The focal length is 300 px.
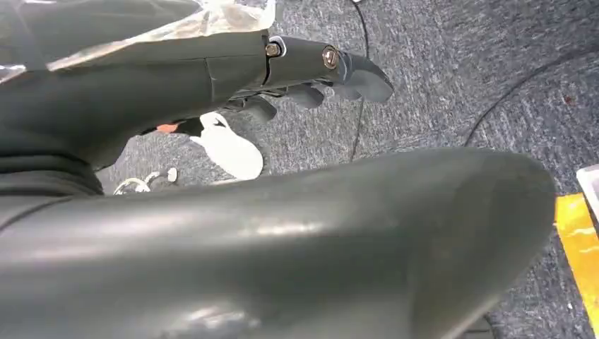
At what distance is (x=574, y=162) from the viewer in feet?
1.544

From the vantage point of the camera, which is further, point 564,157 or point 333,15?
point 333,15

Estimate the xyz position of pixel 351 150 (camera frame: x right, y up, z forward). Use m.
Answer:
(0.104, 0.045, 0.676)

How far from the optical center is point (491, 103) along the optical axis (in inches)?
21.28

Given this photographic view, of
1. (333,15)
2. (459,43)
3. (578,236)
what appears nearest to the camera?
(578,236)

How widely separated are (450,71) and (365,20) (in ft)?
0.778

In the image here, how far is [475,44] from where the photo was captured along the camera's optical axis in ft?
1.858

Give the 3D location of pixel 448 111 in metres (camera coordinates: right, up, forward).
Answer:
(0.276, 0.114, 0.577)

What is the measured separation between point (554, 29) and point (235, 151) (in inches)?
28.27

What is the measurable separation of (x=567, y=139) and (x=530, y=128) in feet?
0.172

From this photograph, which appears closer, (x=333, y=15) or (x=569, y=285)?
(x=569, y=285)

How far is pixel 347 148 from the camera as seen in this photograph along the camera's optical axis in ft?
2.233

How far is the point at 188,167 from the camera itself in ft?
3.175

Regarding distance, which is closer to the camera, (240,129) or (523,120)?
(523,120)

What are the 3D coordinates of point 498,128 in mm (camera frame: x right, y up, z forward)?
(342, 76, 530)

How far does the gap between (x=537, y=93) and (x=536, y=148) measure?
95 millimetres

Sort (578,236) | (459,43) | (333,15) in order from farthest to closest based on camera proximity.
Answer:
(333,15) > (459,43) > (578,236)

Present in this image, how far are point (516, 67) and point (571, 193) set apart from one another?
0.229 meters

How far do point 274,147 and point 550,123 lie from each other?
57.0 cm

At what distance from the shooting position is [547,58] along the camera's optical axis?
0.505 metres

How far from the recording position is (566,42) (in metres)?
0.495

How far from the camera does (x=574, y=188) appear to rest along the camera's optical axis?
0.467 m

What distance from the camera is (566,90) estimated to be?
0.487m
